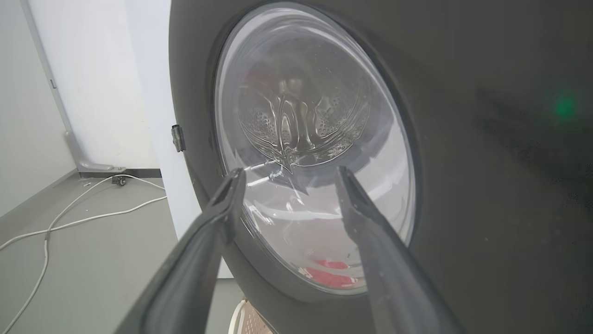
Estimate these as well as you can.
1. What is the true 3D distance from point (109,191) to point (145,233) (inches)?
Roughly 16.3 inches in a straight line.
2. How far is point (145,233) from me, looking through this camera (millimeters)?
It's about 823 millimeters away.
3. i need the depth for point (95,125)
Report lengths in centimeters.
Maybe 101.7 centimeters.
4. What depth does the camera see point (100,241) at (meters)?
Around 0.780 meters.
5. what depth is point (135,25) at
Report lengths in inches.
Approximately 13.5 inches.
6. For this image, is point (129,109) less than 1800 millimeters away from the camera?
Yep
